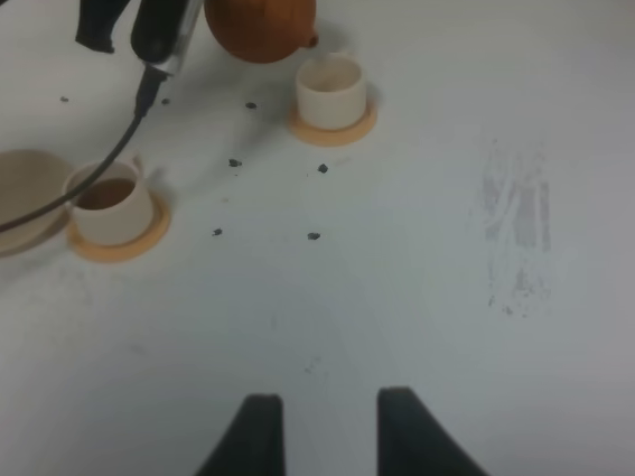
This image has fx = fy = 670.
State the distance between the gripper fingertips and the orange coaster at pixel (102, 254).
12.6 in
